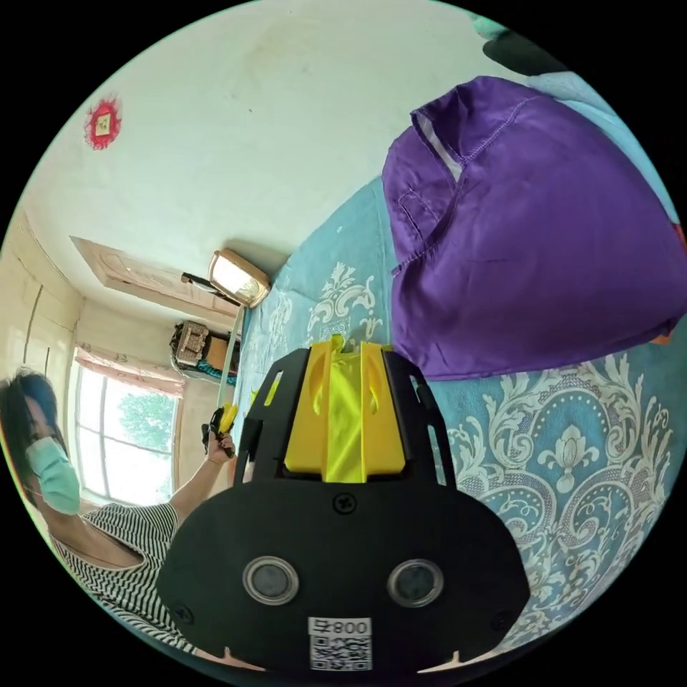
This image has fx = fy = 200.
Tell me the distance from the viewpoint to pixel (293, 265). Answer in mm. Digits only. Answer: 931
Tell me the distance from the viewpoint to pixel (312, 329). Answer in mm. Digits only. Answer: 613
Tell me the distance from the viewpoint to pixel (484, 493). Answer in mm. Digits only. Answer: 166
Tell me the distance from the viewpoint to pixel (411, 353). Answer in mm. Digits only. Answer: 229
Tell me the distance from the viewpoint to pixel (318, 271). Answer in mm. Digits only. Answer: 681
Tell me the distance from the viewpoint to pixel (465, 339). Answer in mm. Digits only. Answer: 173
